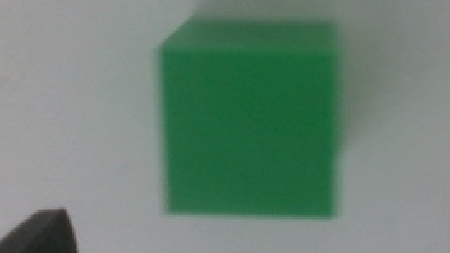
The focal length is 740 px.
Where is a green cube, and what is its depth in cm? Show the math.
Pixel: (252, 119)
Edges: (161, 115), (339, 119)
Span in the image = √((339 − 161)² + (119 − 115)²) = 178 px
Actual span ≈ 4.9 cm
Depth = focal length × actual span ÷ span in the image = 740 × 4.9 ÷ 178 = 20.4 cm
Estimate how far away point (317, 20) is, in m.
0.247
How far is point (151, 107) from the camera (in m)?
0.256
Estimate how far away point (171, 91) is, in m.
0.203
